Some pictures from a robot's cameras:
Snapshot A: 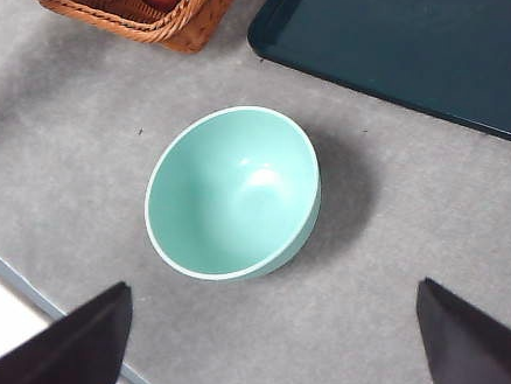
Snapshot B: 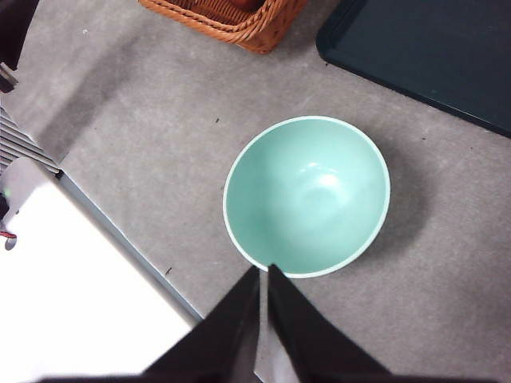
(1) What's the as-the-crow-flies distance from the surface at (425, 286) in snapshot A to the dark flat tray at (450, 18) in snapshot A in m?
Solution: 0.321
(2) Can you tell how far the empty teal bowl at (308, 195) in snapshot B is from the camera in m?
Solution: 0.303
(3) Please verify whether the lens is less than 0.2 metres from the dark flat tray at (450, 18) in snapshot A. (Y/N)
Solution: N.
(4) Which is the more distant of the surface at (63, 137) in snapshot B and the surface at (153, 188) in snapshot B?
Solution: surface at (63, 137) in snapshot B
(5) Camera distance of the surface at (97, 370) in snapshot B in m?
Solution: 0.328
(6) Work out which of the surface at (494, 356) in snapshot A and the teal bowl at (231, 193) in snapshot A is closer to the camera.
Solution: surface at (494, 356) in snapshot A
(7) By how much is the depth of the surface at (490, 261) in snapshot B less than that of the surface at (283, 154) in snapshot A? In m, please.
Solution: 0.117
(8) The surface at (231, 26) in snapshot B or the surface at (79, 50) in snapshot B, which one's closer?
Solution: surface at (231, 26) in snapshot B
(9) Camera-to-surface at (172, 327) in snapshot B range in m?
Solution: 0.314
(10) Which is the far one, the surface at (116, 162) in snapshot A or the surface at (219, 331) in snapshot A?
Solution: surface at (116, 162) in snapshot A
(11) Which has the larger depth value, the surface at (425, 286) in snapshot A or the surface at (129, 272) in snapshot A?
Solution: surface at (129, 272) in snapshot A
